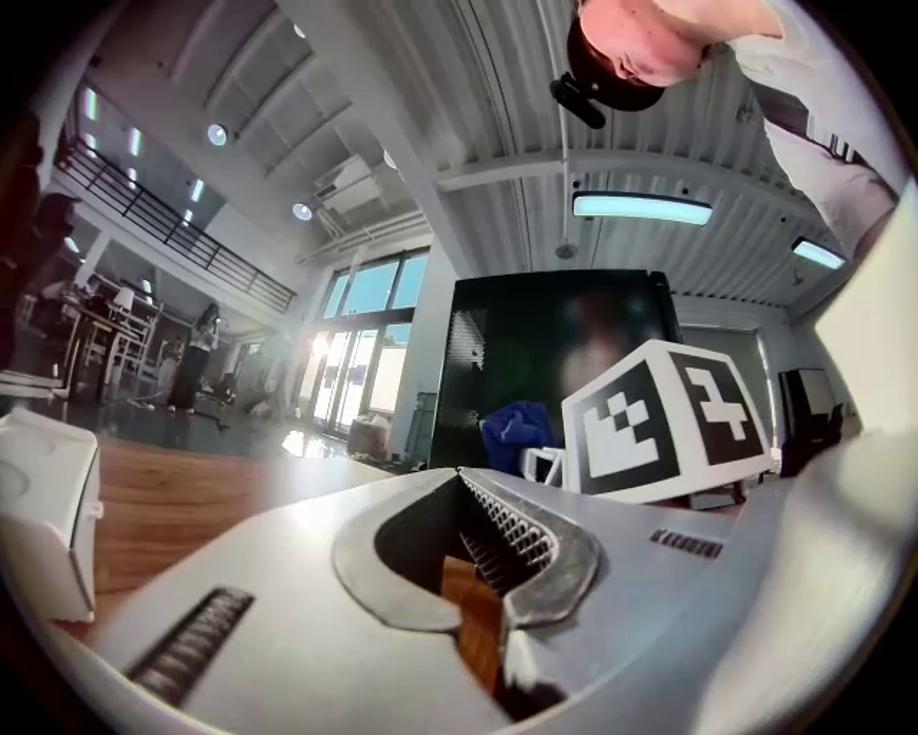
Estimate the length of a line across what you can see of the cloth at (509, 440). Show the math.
Physical size: about 8.0 cm
Edge pixels: (484, 447), (552, 429)
Size in the image = sqrt((552 - 484)^2 + (447 - 429)^2) = 70 px
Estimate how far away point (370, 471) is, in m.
0.770
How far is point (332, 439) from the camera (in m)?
3.853
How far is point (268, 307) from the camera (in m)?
4.940
